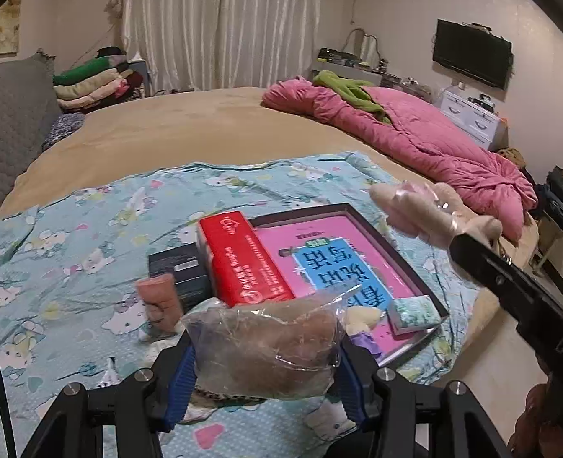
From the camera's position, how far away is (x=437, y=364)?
0.30 m

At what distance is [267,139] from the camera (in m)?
0.86

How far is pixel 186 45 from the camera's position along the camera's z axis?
208.2 cm

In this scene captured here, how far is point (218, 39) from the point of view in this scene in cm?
221.4

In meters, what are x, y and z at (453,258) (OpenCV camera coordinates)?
(0.102, 0.014, 0.126)

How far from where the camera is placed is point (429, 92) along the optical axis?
2.01 metres

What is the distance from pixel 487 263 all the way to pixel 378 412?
0.11 m

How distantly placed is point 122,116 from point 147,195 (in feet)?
3.02

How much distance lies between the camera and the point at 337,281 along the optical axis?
15.59 inches

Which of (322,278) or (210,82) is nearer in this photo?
(322,278)

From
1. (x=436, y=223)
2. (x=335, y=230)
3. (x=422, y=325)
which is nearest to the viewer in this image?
(x=436, y=223)

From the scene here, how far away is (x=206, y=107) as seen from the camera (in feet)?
3.94

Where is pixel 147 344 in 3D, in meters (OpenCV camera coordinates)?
(-0.177, 0.150, 0.281)

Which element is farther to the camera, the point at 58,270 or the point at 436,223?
the point at 58,270

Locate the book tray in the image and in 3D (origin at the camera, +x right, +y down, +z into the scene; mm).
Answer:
(340, 262), at (102, 56, 432)

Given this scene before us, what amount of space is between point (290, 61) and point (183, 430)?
3.54 m

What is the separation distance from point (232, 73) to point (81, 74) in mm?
1786

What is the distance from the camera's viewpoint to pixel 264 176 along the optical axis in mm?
646

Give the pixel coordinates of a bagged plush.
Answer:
(264, 347)
